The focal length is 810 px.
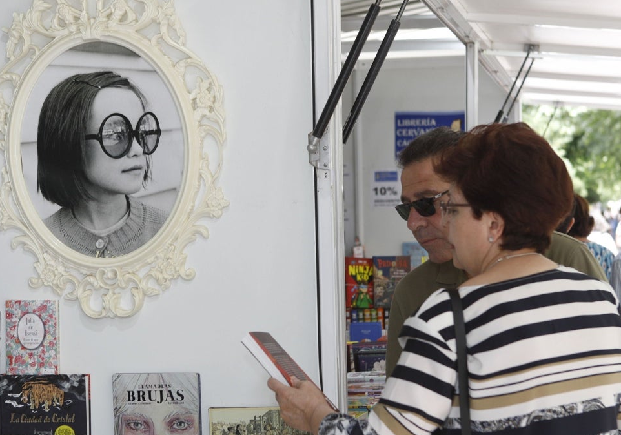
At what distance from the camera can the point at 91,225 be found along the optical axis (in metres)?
2.51

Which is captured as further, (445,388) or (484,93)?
(484,93)

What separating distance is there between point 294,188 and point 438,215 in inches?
17.1

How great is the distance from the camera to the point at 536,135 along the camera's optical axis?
1781 mm

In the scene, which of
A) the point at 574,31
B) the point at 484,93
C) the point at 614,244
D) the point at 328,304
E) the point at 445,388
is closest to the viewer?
the point at 445,388

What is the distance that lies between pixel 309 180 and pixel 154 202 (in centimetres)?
49

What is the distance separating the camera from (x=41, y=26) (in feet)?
8.30

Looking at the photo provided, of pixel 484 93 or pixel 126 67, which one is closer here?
pixel 126 67

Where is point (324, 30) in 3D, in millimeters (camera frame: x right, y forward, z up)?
(41, 2366, 551)

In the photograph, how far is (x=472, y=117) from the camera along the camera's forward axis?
5196 millimetres

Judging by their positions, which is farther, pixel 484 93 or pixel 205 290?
pixel 484 93

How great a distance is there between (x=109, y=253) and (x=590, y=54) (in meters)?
4.73

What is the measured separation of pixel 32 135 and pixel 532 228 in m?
1.60

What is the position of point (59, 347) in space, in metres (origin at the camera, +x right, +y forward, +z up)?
(-0.78, 2.52, -0.41)

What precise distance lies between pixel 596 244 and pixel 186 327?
141 inches

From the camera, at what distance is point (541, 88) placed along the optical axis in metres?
8.50

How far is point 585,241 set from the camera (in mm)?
4985

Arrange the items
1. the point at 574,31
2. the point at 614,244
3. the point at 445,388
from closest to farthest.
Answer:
the point at 445,388
the point at 574,31
the point at 614,244

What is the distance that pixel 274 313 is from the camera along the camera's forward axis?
2.41 m

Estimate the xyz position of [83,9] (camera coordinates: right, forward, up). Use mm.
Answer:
(-707, 2497, 649)

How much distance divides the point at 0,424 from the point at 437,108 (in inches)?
231

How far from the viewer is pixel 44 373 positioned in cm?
252

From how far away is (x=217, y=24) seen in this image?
2448mm
